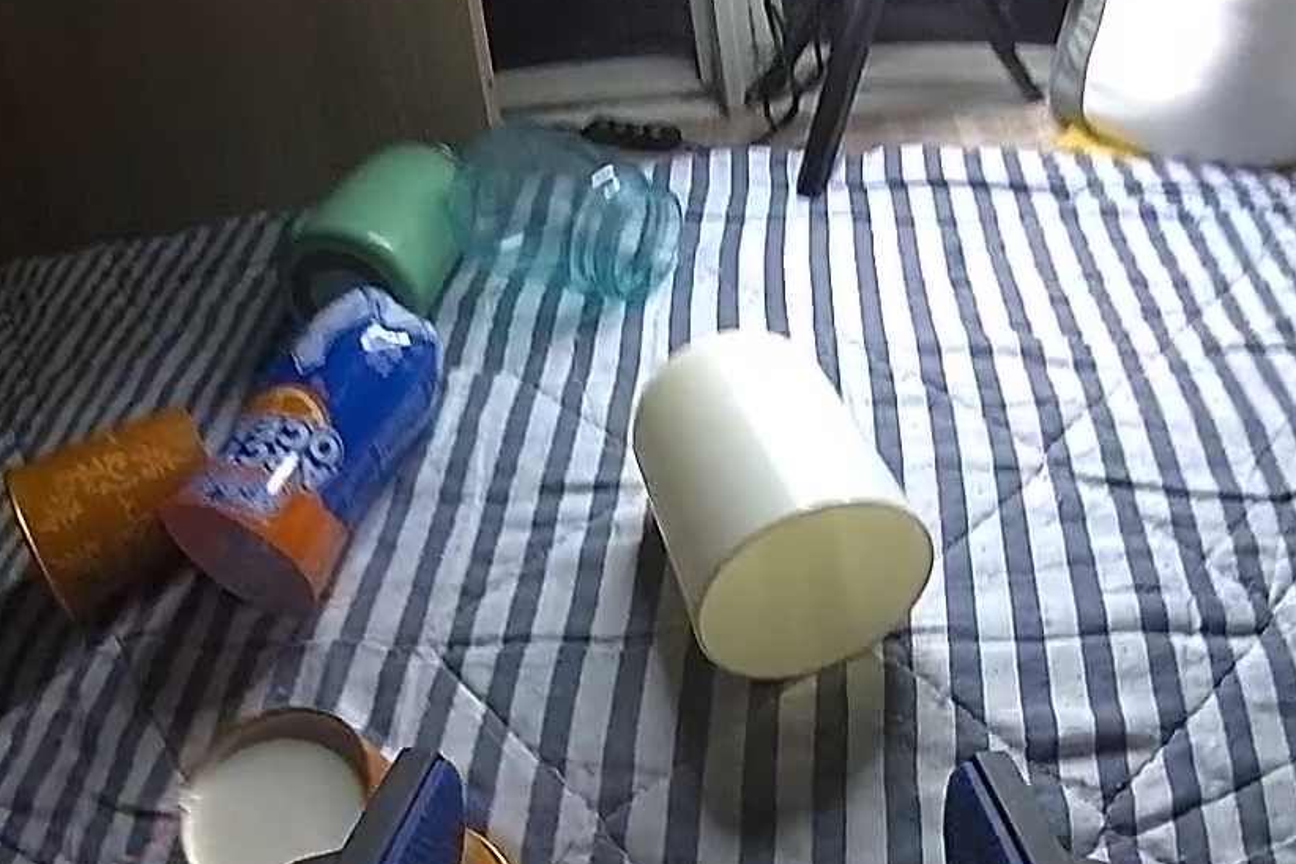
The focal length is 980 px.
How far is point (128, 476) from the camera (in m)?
0.353
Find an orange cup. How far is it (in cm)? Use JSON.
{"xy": [106, 505], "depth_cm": 34.6}
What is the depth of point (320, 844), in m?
0.203
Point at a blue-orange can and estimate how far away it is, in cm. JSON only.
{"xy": [311, 465], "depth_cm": 34.4}
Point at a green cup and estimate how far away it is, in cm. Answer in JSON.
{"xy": [374, 229], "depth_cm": 43.6}
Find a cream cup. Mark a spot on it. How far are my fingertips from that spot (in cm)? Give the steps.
Where the fingertips would meet: at (710, 783), depth ≈ 12.9 cm
Cream cup: at (776, 513), depth ≈ 27.1 cm
Ahead = object depth - fingertip depth = 27.1 - 12.9 = 14.2 cm
Right of the fingertips ≈ 2.0 cm
Down from the fingertips ≈ -3.7 cm
Distance = sqrt(ahead^2 + right^2 + down^2) = sqrt(14.2^2 + 2.0^2 + (-3.7)^2) = 14.8 cm
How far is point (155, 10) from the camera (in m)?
0.517
